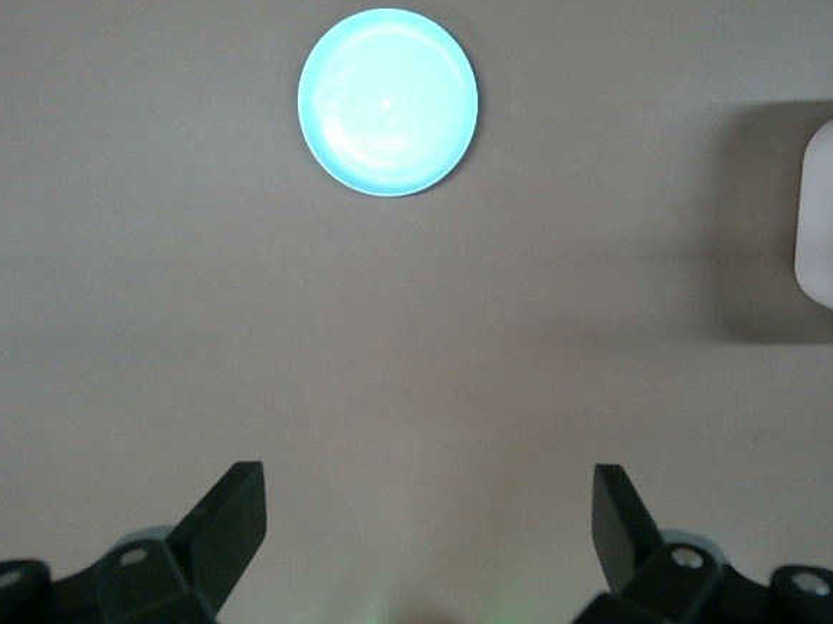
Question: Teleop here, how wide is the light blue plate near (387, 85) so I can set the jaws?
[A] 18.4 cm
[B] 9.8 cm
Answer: A

